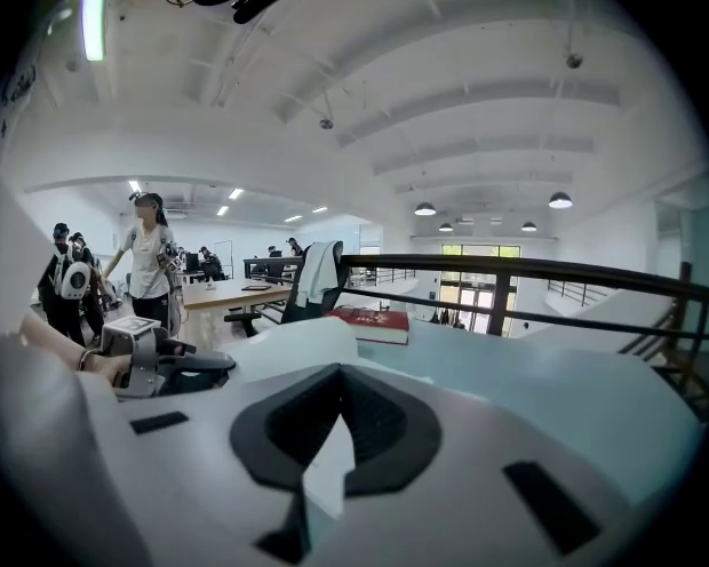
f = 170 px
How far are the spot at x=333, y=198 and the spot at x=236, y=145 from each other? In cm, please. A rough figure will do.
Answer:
Estimated: 239 centimetres.
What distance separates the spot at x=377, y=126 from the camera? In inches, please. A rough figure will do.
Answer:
I'd say 106 inches.
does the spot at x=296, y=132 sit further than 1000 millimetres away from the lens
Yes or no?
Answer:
yes
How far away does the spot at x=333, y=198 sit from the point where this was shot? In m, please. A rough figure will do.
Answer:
Roughly 3.94 metres.
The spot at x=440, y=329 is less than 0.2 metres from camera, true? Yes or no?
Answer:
no
